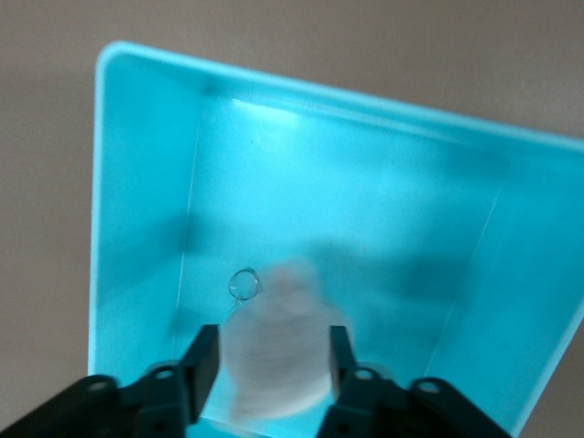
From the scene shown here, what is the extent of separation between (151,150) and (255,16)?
0.11 meters

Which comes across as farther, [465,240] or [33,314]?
[33,314]

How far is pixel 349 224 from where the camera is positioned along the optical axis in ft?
0.87

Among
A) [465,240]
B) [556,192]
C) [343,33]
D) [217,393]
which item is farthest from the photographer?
[217,393]

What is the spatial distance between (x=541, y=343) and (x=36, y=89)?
0.37 meters

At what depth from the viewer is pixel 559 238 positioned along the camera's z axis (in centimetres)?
18.1

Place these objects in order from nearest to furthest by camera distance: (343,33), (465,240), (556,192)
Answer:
(556,192), (343,33), (465,240)

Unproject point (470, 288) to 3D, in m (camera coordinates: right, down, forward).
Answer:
(0.129, 0.049, 0.259)

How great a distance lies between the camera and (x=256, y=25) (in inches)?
9.21

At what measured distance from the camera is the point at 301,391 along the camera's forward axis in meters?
0.18

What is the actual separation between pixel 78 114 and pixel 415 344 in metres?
0.32

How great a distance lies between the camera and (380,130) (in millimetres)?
244

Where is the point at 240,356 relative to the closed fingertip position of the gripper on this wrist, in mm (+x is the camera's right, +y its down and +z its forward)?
(-21, 15, 40)

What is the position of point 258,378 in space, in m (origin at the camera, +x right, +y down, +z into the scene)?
(-0.020, 0.086, 0.196)

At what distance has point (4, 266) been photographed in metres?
0.32

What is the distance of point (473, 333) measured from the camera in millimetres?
244

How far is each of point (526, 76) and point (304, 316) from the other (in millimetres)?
209

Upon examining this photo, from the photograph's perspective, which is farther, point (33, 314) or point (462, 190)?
point (33, 314)

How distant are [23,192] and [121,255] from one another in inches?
6.33

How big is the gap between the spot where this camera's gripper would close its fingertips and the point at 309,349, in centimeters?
3.7

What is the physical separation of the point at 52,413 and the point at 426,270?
0.24 metres

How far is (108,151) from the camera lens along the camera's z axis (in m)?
0.17

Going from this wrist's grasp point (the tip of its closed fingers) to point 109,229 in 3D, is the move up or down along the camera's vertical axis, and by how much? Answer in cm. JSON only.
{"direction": "up", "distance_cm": 5.9}

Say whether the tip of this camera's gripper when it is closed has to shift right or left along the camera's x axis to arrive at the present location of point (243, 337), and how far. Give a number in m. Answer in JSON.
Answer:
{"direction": "left", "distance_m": 0.021}

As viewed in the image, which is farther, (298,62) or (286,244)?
(286,244)

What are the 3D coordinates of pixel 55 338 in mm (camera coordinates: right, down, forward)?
(-230, 111, 337)

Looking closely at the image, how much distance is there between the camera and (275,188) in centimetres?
26.6
